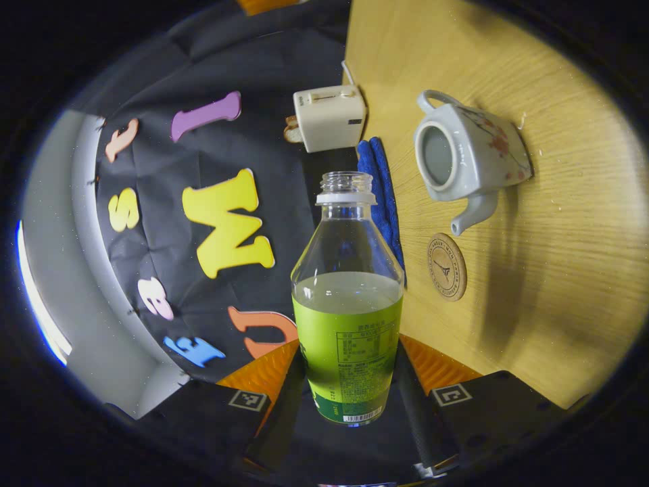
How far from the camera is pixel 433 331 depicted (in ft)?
1.100

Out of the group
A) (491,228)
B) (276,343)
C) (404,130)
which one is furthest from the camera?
(276,343)

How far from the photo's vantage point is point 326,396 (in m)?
0.102

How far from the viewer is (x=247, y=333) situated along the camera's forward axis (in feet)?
2.295

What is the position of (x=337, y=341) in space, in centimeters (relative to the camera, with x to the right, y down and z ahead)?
(0.5, 5.1, 9.0)

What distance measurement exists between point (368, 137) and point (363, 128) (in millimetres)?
41

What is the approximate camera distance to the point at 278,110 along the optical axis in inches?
21.97

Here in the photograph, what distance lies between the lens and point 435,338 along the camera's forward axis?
12.83 inches

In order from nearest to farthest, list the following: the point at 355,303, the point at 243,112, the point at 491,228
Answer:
the point at 355,303
the point at 491,228
the point at 243,112

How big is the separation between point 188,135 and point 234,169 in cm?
28.3

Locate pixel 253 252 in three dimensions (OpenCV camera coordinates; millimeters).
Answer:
(-215, 30, 631)

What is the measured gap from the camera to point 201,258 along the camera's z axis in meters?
0.644

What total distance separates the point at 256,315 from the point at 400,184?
0.630 metres

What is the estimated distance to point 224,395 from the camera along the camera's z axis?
59 millimetres

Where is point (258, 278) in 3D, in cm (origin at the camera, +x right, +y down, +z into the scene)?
(-20.9, 12.3, 65.1)

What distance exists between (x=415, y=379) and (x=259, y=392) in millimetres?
71

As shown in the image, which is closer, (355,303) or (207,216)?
(355,303)

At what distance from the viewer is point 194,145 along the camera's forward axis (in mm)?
581

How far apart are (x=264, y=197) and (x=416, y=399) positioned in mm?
629

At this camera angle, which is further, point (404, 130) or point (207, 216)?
point (207, 216)

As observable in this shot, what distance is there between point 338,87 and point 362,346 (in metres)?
0.532

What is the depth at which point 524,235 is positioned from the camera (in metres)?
0.127

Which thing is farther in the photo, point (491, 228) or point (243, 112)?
point (243, 112)
